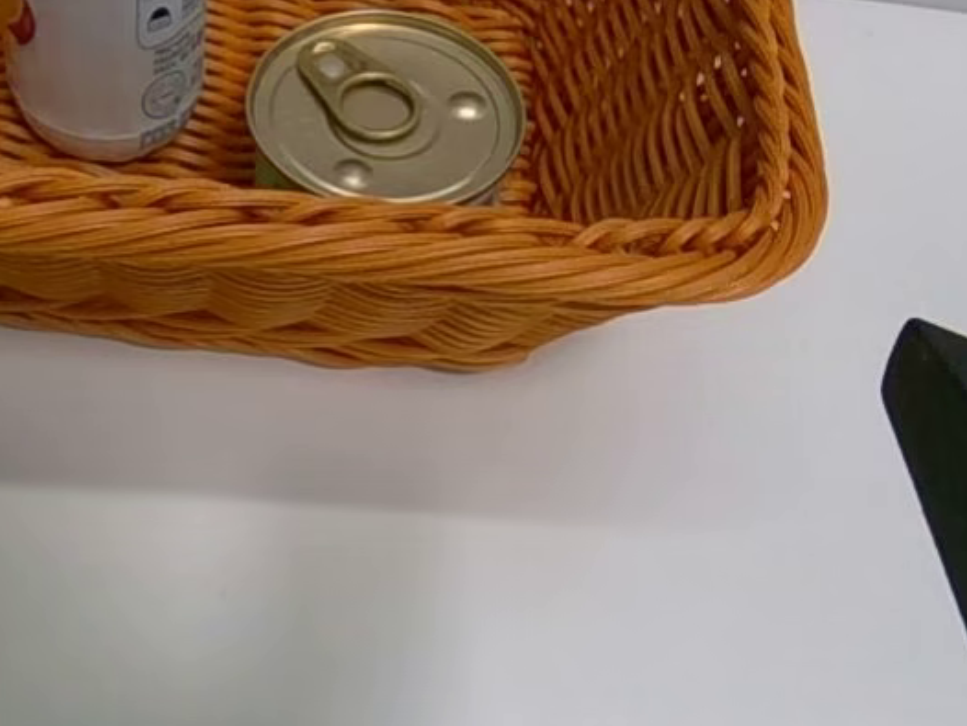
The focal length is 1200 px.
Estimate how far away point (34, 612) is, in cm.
27.2
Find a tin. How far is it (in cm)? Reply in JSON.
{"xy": [383, 94], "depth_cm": 29.6}
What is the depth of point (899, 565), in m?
0.308
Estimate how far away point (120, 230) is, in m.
0.216
